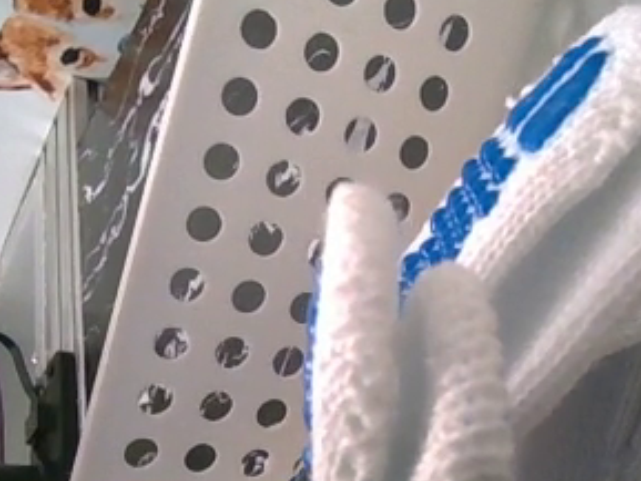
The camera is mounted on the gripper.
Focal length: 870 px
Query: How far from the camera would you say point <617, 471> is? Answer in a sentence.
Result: Point <617, 471> appears at a camera distance of 5.5 inches.
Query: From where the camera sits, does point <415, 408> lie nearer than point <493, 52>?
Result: yes
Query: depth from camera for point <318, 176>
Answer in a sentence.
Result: The range from the camera to point <318, 176> is 8.3 inches.
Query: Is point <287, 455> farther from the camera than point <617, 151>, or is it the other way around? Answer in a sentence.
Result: Between point <287, 455> and point <617, 151>, the object deeper in the scene is point <287, 455>.
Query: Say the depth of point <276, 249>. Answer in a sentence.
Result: The range from the camera to point <276, 249> is 8.4 inches.
